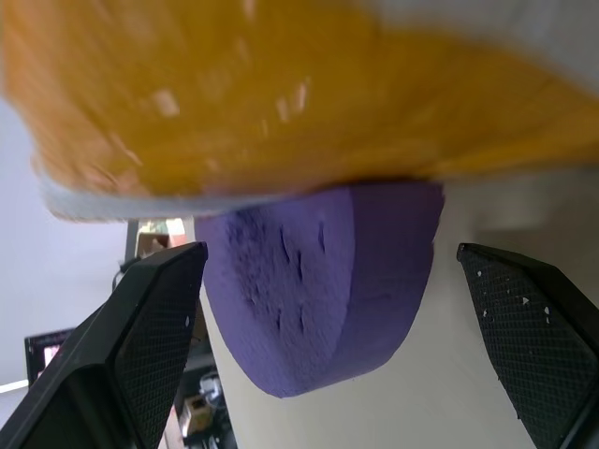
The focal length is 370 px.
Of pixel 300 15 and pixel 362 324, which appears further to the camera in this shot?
pixel 362 324

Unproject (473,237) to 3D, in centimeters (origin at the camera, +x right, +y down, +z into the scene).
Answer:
(4.4, 0.3, 9.3)

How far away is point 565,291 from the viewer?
0.07 meters

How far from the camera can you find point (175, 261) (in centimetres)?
7.9

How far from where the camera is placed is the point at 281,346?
108 millimetres

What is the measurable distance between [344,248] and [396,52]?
0.127ft

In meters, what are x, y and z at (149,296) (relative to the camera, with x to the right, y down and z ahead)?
(-0.027, 0.013, 0.067)

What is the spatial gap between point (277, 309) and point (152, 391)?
0.152ft

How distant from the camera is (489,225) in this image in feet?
0.30

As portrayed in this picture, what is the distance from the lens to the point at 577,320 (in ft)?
0.20

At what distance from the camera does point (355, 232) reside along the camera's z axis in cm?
7.4

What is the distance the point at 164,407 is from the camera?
0.230ft

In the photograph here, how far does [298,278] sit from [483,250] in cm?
4.6

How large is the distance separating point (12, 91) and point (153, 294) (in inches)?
1.71

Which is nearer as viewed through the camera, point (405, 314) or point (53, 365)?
point (53, 365)

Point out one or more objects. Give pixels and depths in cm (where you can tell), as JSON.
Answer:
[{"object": "purple foam disc", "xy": [319, 282], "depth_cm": 8.4}, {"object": "taped box", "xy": [281, 103]}]

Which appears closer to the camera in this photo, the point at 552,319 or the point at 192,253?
the point at 552,319

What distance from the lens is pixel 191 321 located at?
0.278 feet
